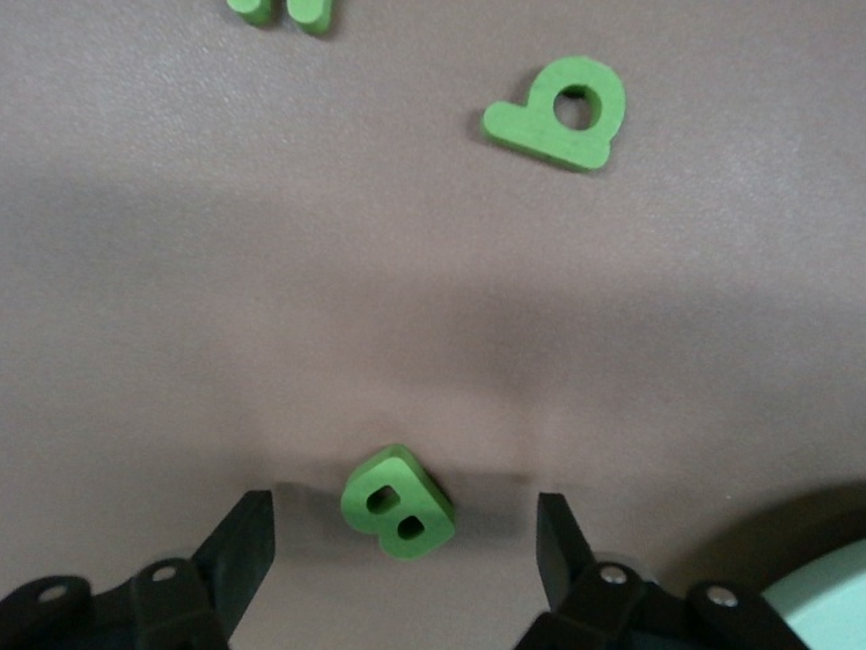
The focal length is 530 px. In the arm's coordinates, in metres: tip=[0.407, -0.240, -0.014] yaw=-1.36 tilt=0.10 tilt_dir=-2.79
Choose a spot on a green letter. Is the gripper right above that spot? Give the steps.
Green letter: at (395, 504)
Where the gripper would land: (404, 529)
Gap right in the picture ≈ -0.002 m
Gap up in the picture ≈ 0.015 m
Picture right, in the arm's axes = (cos(yaw), sin(yaw)) = (cos(-1.36), sin(-1.36)) = (0.209, -0.978)
Picture up, in the arm's axes = (-sin(yaw), cos(yaw)) = (0.978, 0.209)
Move = gap right × picture right + gap up × picture up = -0.002 × (0.209, -0.978) + 0.015 × (0.978, 0.209) = (0.014, 0.005) m
Goal = tip + move = (0.407, -0.240) + (0.014, 0.005) = (0.421, -0.235) m
Length of the move = √(0.014² + 0.005²) = 0.015 m
Lined up (within 0.02 m)? 0.015 < 0.02, so yes
